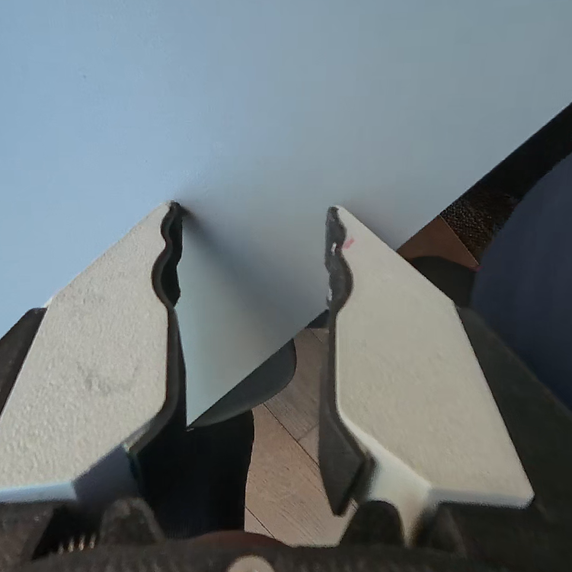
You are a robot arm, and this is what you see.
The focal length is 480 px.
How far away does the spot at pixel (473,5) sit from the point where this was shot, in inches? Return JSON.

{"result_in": 5.9}

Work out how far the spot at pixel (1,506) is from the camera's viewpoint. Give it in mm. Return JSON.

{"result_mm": 61}

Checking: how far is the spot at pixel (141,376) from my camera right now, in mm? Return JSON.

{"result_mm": 79}

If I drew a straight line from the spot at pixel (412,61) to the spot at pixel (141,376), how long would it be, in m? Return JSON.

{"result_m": 0.130}

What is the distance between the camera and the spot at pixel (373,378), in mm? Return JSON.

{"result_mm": 81}

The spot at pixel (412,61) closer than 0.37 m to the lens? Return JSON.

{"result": true}

